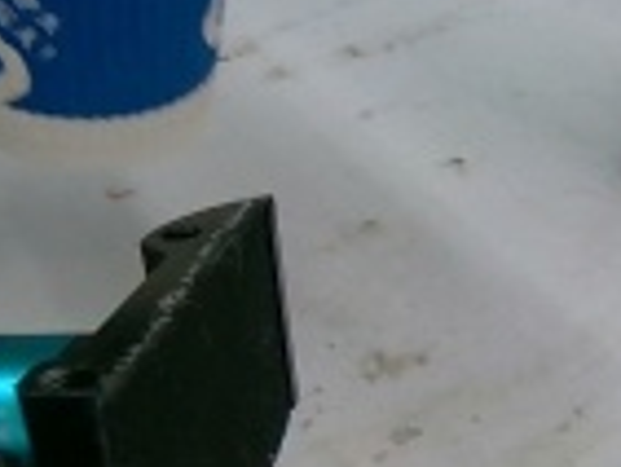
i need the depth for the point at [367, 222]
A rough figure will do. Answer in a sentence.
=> The point at [367, 222] sits 37 cm from the camera.
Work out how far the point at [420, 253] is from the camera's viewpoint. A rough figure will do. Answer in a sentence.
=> The photo places the point at [420, 253] at a depth of 34 cm.
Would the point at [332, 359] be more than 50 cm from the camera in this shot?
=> No.
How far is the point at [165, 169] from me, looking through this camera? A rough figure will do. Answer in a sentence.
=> The z-distance from the camera to the point at [165, 169] is 43 cm.
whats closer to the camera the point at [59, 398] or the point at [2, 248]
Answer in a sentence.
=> For the point at [59, 398] versus the point at [2, 248], closer to the camera is the point at [59, 398].
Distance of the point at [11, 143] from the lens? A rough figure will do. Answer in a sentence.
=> In camera coordinates, the point at [11, 143] has a depth of 25 cm.
